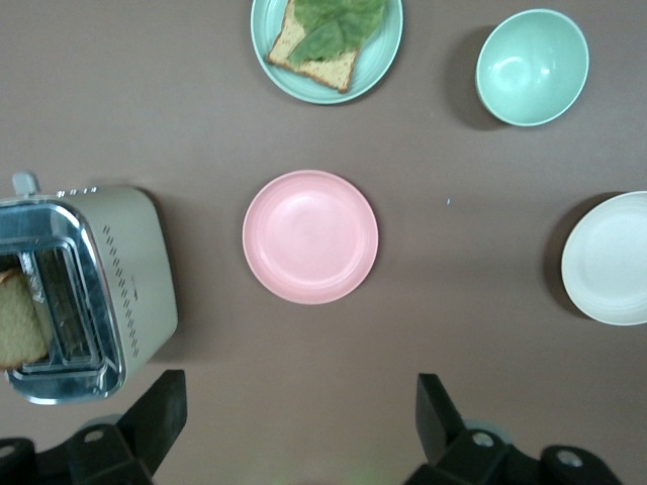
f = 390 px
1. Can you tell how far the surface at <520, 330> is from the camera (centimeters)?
61.0 cm
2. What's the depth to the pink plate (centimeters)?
59.6 cm
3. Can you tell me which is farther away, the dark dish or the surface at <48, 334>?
not in frame
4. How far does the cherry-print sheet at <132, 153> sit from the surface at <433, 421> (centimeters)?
can't see any cherry-print sheet
